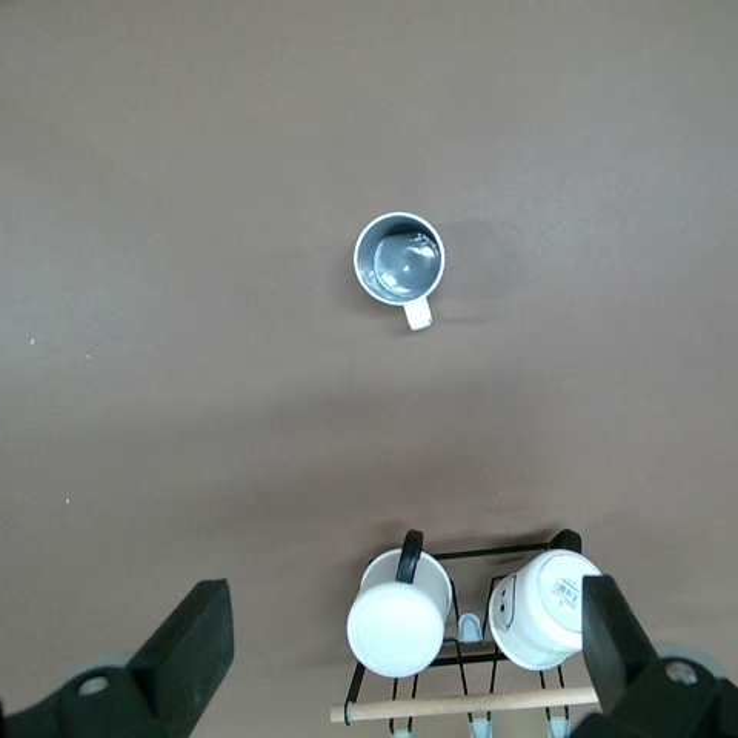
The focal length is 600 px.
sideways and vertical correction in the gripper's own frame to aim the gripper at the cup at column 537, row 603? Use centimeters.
It's 9.2 cm right and 18.0 cm down.
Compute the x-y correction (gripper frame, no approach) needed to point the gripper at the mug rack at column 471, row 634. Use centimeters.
You'd move 3.6 cm right and 22.0 cm down.
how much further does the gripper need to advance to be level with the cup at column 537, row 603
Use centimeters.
Looks like 32.9 cm.
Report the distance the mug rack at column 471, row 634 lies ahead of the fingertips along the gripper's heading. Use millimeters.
349 mm in the pointing direction.
